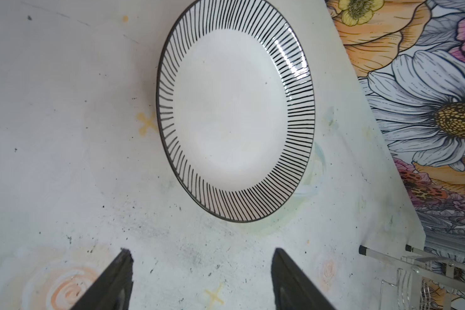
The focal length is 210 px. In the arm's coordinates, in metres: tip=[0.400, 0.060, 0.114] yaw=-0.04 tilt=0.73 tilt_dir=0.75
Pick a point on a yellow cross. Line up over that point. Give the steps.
Yellow cross: at (149, 121)
Spot straight below the gripper: (136, 209)
Error right in the image ~ 0.009 m
Error up in the image ~ 0.071 m
Image right, in the arm's axes = (cos(yaw), sin(yaw)) = (cos(-0.04), sin(-0.04)) = (0.999, -0.040)
Image up, in the arm's axes = (-sin(yaw), cos(yaw)) = (0.040, 0.999)
Move = error right * image right + error up * image up = 0.009 * (0.999, -0.040) + 0.071 * (0.040, 0.999) = (0.012, 0.071) m
Target = tip + move = (0.400, 0.060) + (0.012, 0.071) = (0.412, 0.131) m
Distance to move = sqrt(0.012**2 + 0.071**2) = 0.072 m
Lined up to begin with (within 0.02 m)? 0.072 >= 0.02, so no
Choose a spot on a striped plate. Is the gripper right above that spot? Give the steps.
Striped plate: at (237, 104)
Spot straight below the gripper: (136, 209)
Error right in the image ~ 0.105 m
Error up in the image ~ 0.094 m
Image right, in the arm's axes = (cos(yaw), sin(yaw)) = (cos(-0.04), sin(-0.04)) = (0.999, -0.040)
Image up, in the arm's axes = (-sin(yaw), cos(yaw)) = (0.040, 0.999)
Move = error right * image right + error up * image up = 0.105 * (0.999, -0.040) + 0.094 * (0.040, 0.999) = (0.109, 0.090) m
Target = tip + move = (0.400, 0.060) + (0.109, 0.090) = (0.509, 0.150) m
Distance to move = sqrt(0.109**2 + 0.090**2) = 0.141 m
Lined up (within 0.02 m)? 0.141 >= 0.02, so no
